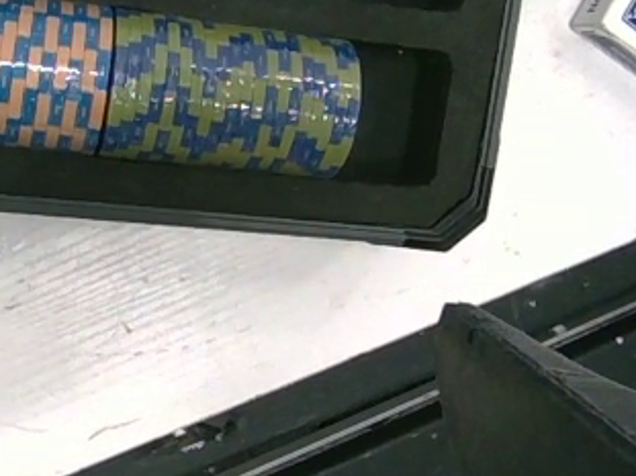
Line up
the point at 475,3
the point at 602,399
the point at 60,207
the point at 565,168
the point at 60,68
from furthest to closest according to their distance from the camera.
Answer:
the point at 565,168
the point at 475,3
the point at 60,207
the point at 60,68
the point at 602,399

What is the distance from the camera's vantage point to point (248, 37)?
231mm

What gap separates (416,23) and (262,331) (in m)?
0.12

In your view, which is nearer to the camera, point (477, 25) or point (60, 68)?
point (60, 68)

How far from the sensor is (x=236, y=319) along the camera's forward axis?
31.0 centimetres

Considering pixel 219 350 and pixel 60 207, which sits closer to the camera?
pixel 60 207

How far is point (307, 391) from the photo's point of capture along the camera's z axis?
32.6 centimetres

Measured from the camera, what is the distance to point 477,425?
13.0 centimetres

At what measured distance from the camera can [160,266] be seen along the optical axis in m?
0.30

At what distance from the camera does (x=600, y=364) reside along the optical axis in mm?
366

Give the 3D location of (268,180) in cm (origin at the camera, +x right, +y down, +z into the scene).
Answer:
(-1.4, -1.6, 24.9)

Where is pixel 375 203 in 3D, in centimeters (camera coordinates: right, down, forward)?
(1.6, -1.0, 26.3)

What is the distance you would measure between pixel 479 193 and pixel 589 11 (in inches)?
3.83

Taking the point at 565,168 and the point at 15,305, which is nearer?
the point at 15,305

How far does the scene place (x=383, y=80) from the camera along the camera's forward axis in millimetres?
267

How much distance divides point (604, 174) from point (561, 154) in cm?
2.1

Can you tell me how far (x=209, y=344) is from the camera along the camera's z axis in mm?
308

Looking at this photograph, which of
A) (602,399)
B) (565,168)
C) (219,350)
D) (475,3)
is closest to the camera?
(602,399)

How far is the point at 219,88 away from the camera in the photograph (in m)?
0.22

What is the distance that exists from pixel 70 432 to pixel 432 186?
0.481 feet

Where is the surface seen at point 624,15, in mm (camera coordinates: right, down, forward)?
(104, -77, 318)

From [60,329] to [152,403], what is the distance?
0.139 ft

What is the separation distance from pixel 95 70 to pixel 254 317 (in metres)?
0.13
